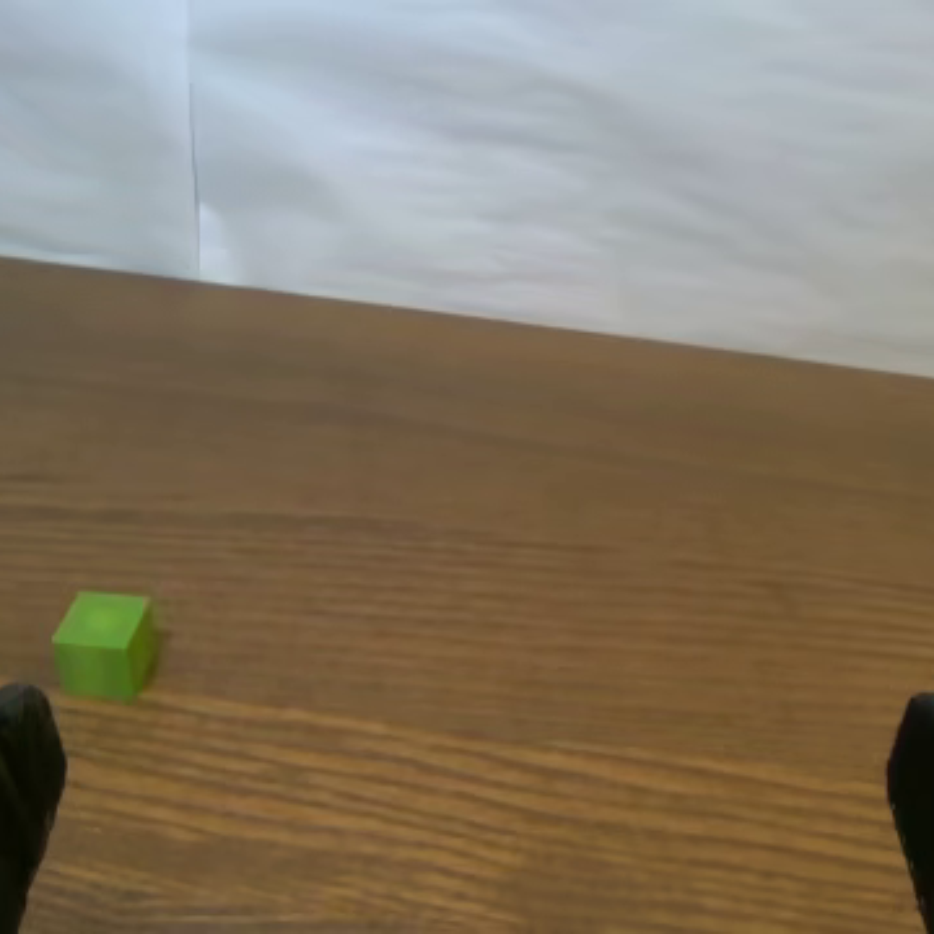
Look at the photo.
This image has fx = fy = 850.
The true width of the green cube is 1.4 inches.
